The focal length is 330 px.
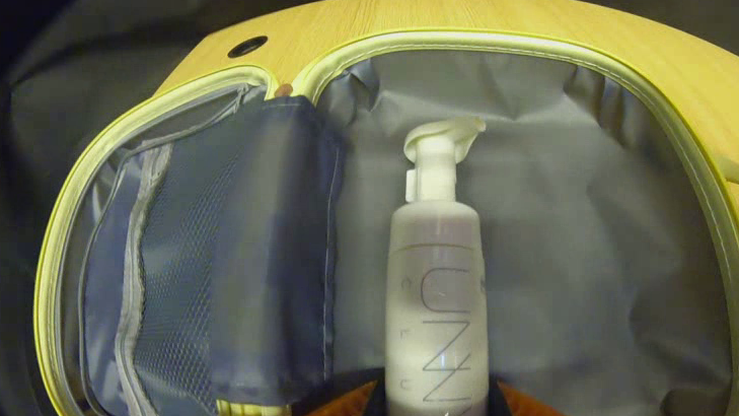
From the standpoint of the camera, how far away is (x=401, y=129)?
0.21 metres

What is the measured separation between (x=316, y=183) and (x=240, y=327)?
0.280 feet

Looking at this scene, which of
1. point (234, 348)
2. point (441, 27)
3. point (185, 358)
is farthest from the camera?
point (441, 27)

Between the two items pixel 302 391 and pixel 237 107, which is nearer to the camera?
pixel 302 391

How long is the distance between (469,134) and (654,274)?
0.13 m

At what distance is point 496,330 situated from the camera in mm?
135

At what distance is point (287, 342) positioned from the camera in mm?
108

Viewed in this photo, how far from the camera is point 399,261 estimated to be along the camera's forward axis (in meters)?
0.13

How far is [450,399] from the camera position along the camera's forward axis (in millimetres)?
97

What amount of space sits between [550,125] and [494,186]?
79 mm

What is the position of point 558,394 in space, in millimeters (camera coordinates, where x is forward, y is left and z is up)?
(109, -86, -98)

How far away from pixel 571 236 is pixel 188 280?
216 millimetres

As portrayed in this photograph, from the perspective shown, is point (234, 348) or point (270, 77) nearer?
point (234, 348)

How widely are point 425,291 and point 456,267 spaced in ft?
0.05

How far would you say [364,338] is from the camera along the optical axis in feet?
0.47

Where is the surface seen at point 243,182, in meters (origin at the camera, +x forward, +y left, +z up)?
(0.136, 0.056, 0.014)

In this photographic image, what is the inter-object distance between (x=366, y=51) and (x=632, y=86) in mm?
178

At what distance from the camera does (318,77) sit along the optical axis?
18.3 cm

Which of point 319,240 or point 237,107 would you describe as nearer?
point 319,240

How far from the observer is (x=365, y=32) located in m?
0.33

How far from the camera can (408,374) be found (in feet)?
0.35

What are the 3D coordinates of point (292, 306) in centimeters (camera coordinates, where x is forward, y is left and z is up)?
(11.9, 3.1, -4.2)

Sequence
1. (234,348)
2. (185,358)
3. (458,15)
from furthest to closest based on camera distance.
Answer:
(458,15), (185,358), (234,348)
